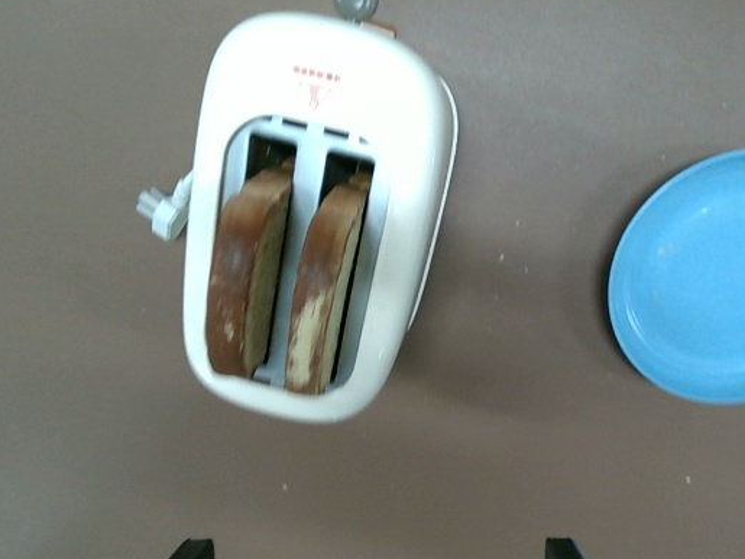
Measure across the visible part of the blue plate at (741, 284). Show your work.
Real size ≈ 19.8 cm
Edges: (742, 151), (742, 401)
Apparent size = 401 − 151 = 250 px
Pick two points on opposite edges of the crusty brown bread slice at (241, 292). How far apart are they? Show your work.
Real size ≈ 10.5 cm
Edges: (229, 374), (259, 172)
Apparent size = √((259 − 229)² + (374 − 172)²) = 204 px
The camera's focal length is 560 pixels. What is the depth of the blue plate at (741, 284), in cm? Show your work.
Depth = focal length × real size ÷ apparent size = 560 × 19.8 ÷ 250 = 44.4 cm
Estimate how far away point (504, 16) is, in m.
0.400
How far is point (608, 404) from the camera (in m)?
0.492
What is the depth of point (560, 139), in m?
0.425
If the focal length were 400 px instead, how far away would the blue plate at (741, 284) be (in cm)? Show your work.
Depth = focal length × real size ÷ apparent size = 400 × 19.8 ÷ 250 = 31.7 cm
